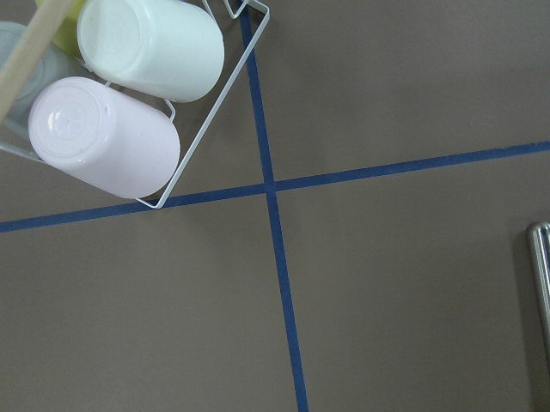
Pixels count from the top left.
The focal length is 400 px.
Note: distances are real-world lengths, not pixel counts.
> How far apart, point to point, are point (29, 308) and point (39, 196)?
11.1 centimetres
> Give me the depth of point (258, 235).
Maybe 39.3 centimetres.
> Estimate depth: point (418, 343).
Looks like 38.5 centimetres.
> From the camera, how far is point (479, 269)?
Depth: 38.9 centimetres.
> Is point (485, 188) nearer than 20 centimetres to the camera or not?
No.
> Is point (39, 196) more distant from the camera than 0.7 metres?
No.
